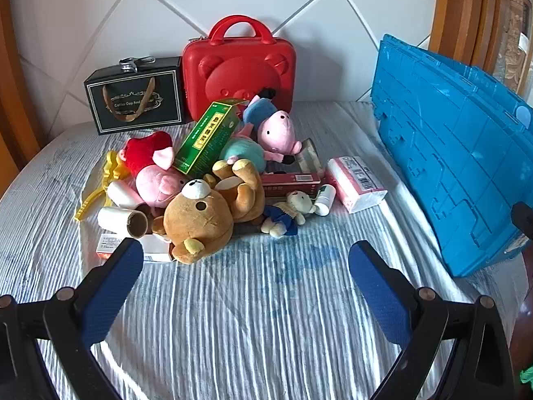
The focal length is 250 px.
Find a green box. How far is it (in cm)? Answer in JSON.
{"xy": [208, 138], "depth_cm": 46.4}
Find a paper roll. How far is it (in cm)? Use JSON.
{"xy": [124, 222], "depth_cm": 37.2}
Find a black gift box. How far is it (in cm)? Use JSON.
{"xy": [137, 97], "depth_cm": 61.2}
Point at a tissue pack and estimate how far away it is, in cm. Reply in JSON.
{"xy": [357, 183], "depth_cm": 44.5}
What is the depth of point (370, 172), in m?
0.472
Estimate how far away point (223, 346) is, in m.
0.273
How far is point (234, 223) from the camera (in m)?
0.434
